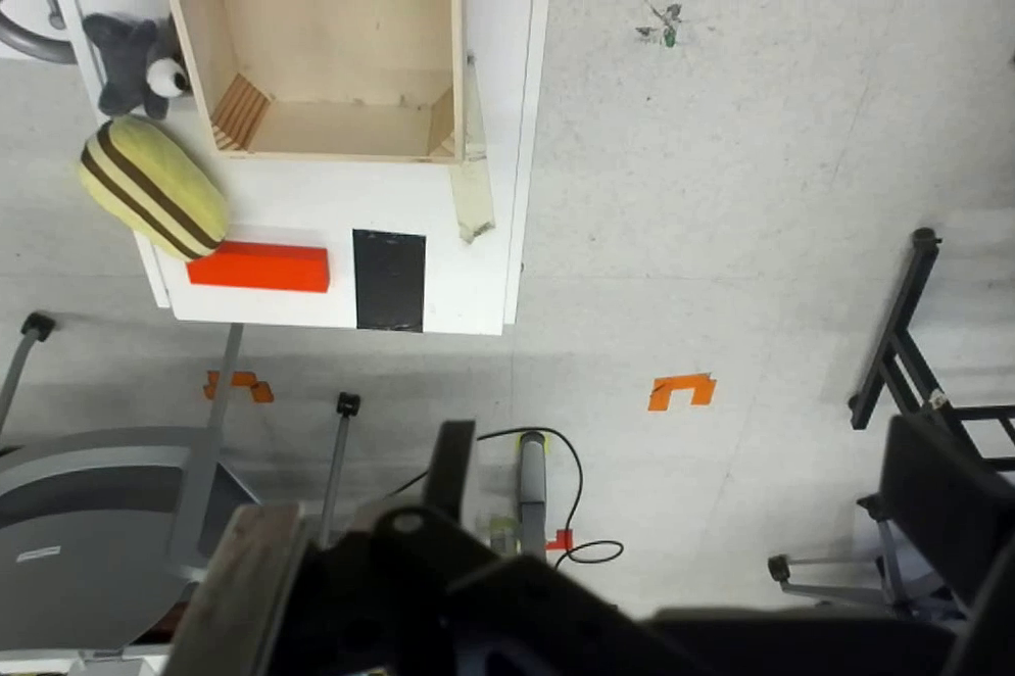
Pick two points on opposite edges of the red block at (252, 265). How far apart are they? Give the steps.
Physical size ≈ 8.7 cm
Edges: (193, 261), (329, 271)
Size in the image = √((329 - 193)² + (271 - 261)²) = 136 px
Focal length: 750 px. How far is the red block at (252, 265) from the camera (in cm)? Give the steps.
Distance = focal length · physical size / size in the image = 750 · 8.7 / 136 = 48.0 cm
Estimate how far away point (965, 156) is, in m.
1.34
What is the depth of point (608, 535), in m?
2.07
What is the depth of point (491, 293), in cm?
52.9
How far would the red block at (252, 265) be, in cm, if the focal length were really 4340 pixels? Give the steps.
Distance = focal length · physical size / size in the image = 4340 · 8.7 / 136 = 277.6 cm
